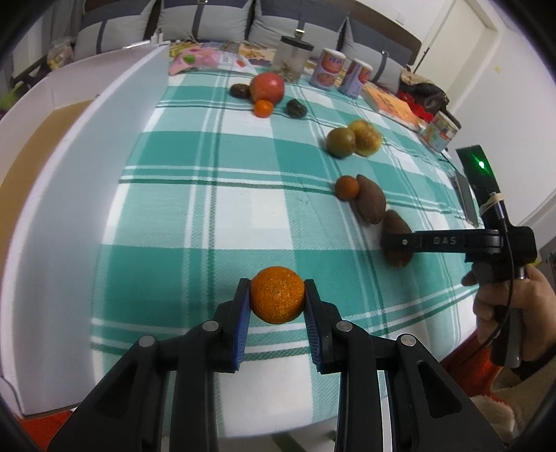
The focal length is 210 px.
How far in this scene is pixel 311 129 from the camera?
337mm

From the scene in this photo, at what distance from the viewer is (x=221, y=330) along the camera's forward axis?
0.075m

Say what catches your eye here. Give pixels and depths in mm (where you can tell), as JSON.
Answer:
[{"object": "white box", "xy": [80, 167]}, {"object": "book", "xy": [393, 104], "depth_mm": 549}, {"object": "jar", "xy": [294, 59], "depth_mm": 399}]

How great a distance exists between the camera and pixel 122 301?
141 mm

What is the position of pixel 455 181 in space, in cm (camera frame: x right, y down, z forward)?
(54.1, -14.7, 46.4)

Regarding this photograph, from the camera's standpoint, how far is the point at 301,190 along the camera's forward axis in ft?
0.834

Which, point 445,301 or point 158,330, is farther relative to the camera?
point 445,301

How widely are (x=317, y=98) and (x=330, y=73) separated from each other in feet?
0.340

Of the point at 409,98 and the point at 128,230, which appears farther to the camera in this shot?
the point at 409,98

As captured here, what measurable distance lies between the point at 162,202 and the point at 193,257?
0.072m

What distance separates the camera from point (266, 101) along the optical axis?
0.308 meters

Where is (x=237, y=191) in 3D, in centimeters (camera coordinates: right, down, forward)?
(-4.1, -4.3, 23.0)

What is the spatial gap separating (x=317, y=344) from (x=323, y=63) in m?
0.593

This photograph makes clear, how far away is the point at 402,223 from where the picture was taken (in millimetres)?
232

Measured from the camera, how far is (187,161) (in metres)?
0.233

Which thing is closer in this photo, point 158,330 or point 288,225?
point 158,330

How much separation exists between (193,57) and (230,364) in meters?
0.547

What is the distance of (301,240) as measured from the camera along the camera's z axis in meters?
0.218
